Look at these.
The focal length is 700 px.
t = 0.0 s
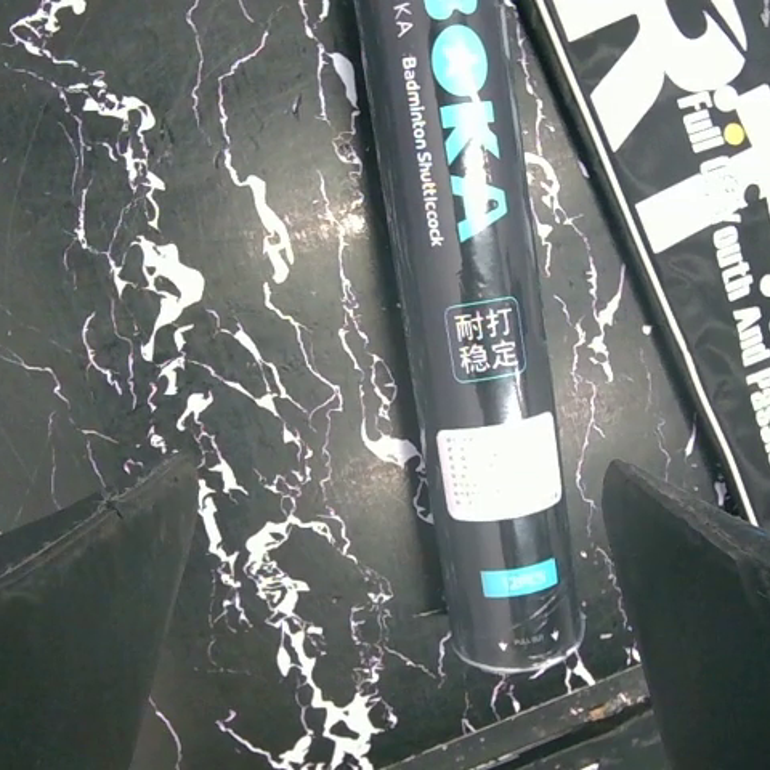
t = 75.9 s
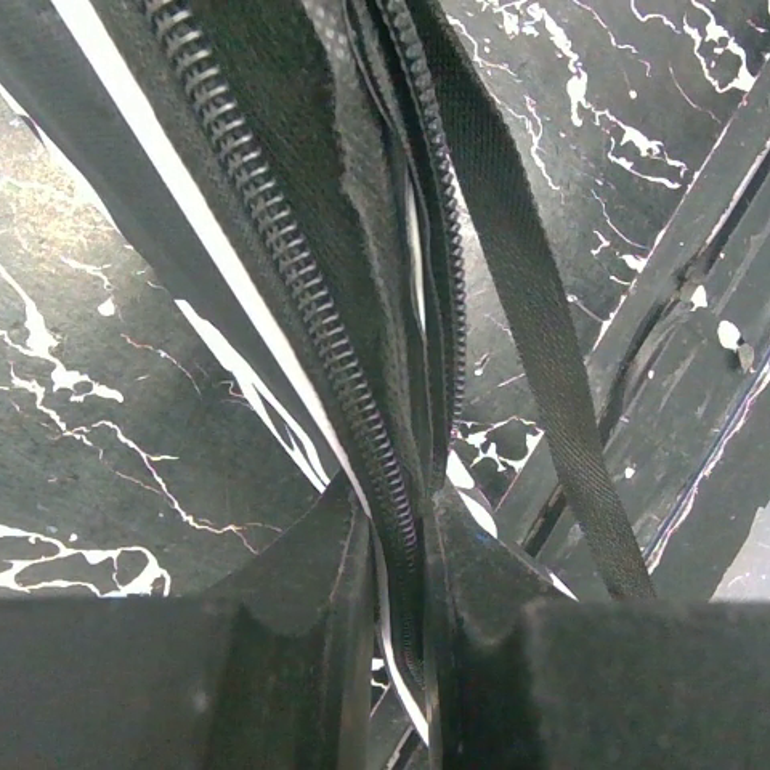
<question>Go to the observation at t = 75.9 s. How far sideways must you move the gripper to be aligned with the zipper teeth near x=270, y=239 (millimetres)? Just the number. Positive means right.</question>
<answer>-14</answer>
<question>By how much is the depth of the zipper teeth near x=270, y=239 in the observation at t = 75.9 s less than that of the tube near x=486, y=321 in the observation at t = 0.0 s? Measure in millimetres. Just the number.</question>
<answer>222</answer>
